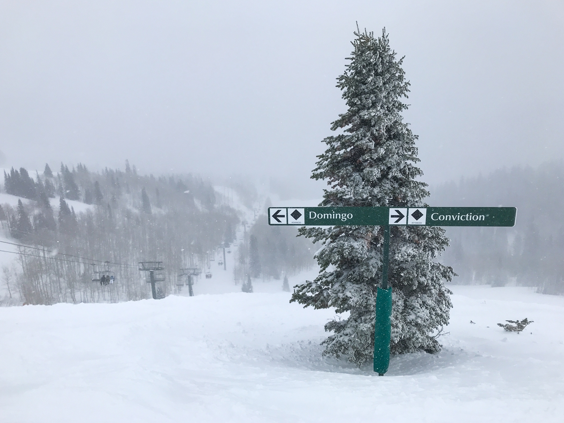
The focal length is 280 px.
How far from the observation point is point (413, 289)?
300 inches

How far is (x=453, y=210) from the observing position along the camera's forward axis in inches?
232

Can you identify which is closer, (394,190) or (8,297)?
(394,190)

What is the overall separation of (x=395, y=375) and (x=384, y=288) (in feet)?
8.16

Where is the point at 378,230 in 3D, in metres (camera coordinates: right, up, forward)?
(2.62, -0.51, 7.56)

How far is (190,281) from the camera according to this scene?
45.9 m

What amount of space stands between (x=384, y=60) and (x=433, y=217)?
175 inches

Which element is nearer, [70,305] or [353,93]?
[353,93]

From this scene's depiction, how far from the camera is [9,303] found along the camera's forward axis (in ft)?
189

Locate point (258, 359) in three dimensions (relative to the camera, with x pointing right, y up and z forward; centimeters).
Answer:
(-68, -421, 791)

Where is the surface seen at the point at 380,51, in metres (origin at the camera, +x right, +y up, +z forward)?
(2.62, 4.22, 7.43)

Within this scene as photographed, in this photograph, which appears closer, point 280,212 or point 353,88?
point 280,212

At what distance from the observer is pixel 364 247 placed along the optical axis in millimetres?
7208

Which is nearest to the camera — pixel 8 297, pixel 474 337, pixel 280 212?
pixel 280 212

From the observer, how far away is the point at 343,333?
25.0 feet

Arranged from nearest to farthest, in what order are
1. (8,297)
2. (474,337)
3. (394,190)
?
(394,190) → (474,337) → (8,297)

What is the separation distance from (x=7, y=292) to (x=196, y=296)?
240ft

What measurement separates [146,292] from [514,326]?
78.3 m

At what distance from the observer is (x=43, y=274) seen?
6723cm

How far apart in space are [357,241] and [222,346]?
5.23 m

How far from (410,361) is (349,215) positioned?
4.99 meters

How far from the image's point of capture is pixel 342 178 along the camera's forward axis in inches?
308

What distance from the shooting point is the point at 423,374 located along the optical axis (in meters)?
6.25
